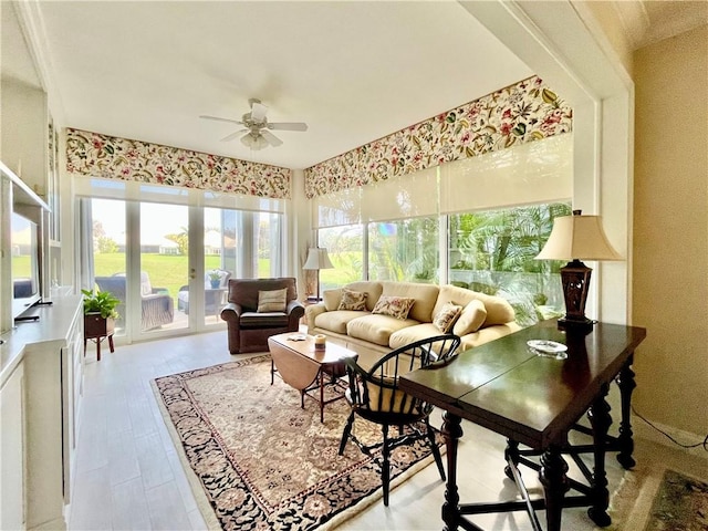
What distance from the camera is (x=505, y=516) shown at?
160cm

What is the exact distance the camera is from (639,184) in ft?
7.29

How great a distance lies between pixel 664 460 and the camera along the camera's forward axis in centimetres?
199

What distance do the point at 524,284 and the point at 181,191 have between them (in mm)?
4751

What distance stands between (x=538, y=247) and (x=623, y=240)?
3.19ft

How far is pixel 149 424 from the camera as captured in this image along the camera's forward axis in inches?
95.0

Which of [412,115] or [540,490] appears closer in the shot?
[540,490]

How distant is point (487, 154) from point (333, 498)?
3.20 m

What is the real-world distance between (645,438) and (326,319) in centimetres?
292

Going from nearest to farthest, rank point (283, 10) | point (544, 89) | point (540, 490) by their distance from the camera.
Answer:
point (540, 490), point (283, 10), point (544, 89)

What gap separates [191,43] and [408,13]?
1.55m

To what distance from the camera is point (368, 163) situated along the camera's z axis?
15.2ft

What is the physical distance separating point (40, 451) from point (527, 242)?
3638mm

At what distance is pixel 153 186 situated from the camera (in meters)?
4.69

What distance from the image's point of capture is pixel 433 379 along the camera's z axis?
50.4 inches

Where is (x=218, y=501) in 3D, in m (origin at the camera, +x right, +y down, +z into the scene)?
(-0.69, 1.20, 1.67)

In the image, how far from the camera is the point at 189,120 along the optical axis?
3732mm

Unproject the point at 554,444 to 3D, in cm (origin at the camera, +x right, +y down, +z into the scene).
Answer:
(66, 59, 109)

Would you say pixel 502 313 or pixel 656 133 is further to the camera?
pixel 502 313

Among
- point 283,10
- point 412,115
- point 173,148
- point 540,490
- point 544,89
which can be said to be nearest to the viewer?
point 540,490

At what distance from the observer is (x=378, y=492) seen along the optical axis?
1714 mm

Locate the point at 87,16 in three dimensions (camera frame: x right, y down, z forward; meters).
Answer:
(-1.73, -1.62, 2.13)
